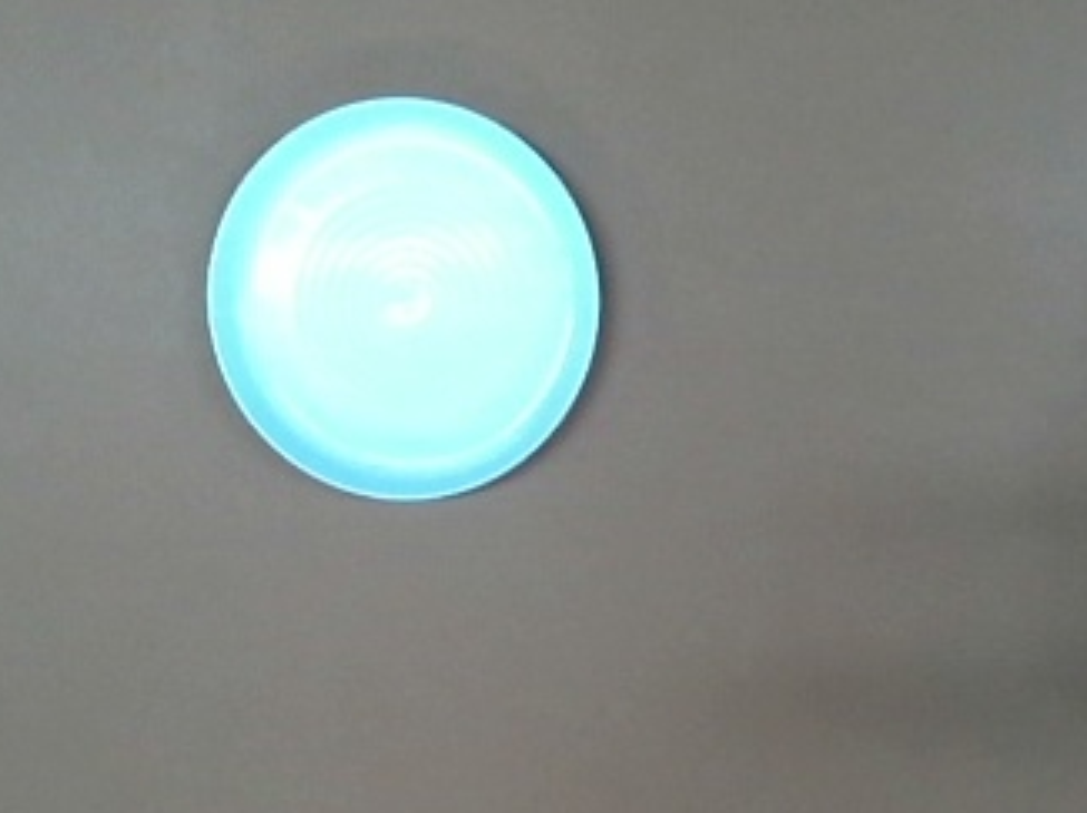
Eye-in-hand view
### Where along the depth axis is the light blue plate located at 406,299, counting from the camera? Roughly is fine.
0.62 meters

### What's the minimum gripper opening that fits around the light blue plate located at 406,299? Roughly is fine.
0.18 meters

